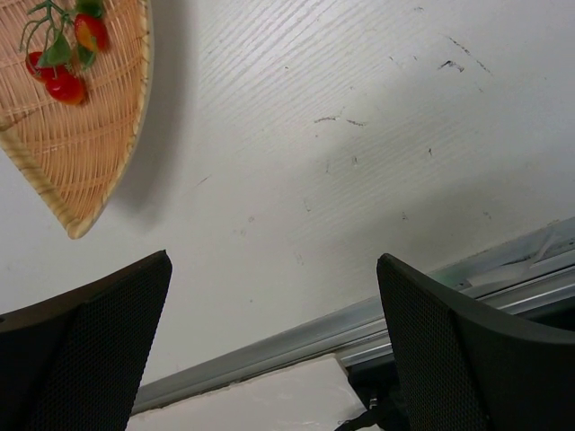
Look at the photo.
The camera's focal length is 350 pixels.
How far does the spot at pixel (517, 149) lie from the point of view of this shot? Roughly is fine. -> About 9 inches.
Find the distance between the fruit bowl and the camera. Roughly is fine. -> About 12 inches.
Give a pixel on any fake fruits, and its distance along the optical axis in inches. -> (65, 79), 11 inches
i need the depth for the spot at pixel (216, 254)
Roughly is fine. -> About 13 inches.
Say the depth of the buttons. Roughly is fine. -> Not in frame.
